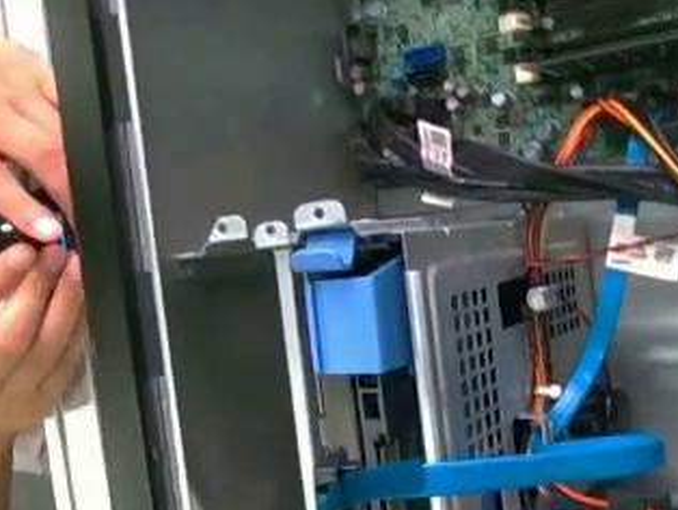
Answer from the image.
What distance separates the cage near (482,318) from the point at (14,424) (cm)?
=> ~37.5 centimetres.
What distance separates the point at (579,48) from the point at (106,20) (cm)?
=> ~16.9 centimetres.
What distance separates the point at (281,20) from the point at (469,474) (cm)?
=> ~22.0 centimetres.
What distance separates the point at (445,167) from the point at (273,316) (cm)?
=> ~8.9 centimetres.
